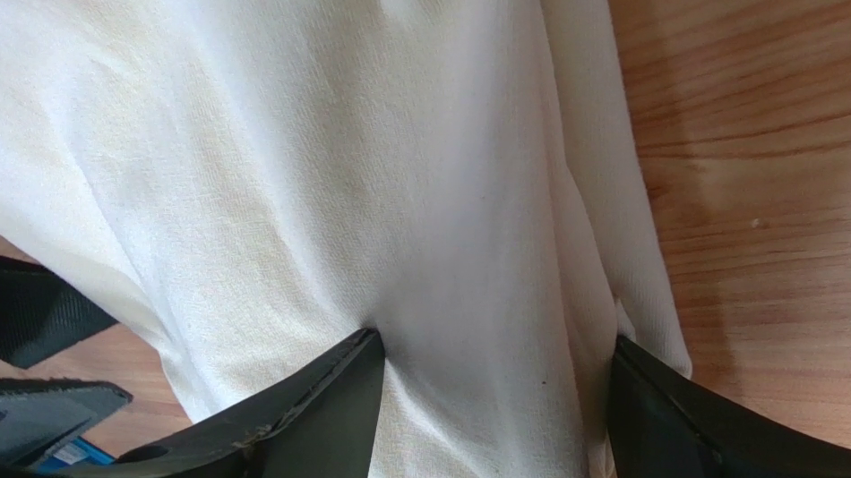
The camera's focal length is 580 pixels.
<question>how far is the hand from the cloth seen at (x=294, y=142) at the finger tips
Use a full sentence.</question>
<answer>The distance from the fingertips to the cloth is 68 millimetres.</answer>
